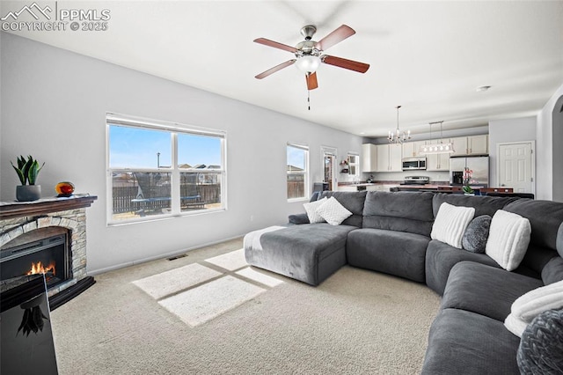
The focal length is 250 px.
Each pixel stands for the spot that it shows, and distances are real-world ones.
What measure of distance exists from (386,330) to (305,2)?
2713mm

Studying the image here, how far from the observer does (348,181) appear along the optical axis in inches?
325

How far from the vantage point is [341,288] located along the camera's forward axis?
2574mm

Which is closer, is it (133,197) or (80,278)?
(80,278)

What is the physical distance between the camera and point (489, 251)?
2135mm

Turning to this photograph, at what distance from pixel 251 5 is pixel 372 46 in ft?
4.79

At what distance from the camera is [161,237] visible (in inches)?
142

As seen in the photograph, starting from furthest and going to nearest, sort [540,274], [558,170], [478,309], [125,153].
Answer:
[558,170], [125,153], [540,274], [478,309]

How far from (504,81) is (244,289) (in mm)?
4910

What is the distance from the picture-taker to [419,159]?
26.8ft

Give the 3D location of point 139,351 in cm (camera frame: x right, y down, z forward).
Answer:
(-97, 112, 169)

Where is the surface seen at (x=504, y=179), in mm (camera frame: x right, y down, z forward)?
(5892, -221, 6527)

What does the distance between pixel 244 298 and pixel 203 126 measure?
2.86 metres

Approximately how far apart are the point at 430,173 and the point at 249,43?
25.9 feet

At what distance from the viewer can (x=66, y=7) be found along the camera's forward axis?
2.16 meters

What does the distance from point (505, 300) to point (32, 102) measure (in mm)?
4310

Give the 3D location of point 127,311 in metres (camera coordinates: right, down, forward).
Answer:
(-1.37, 1.10, 2.20)

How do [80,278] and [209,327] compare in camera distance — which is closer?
[209,327]

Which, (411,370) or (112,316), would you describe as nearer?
(411,370)

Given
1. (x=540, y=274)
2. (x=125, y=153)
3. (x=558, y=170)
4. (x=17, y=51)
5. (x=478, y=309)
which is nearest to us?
(x=478, y=309)

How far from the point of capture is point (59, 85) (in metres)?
2.73

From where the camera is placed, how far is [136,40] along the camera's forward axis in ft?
8.53

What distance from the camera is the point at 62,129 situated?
2752mm
